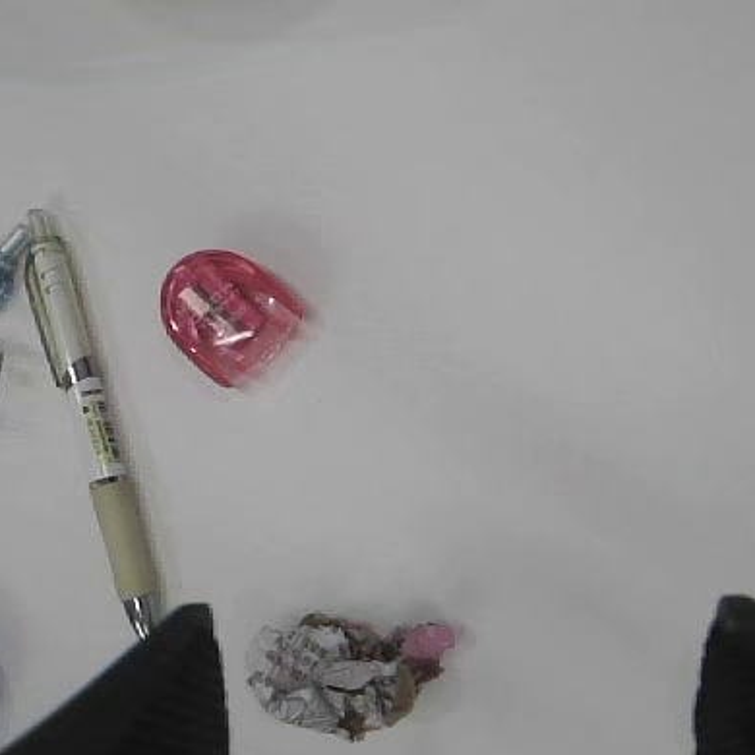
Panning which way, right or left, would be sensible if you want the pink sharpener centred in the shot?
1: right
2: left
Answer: 2
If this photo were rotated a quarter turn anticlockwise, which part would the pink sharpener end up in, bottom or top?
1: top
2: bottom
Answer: 2
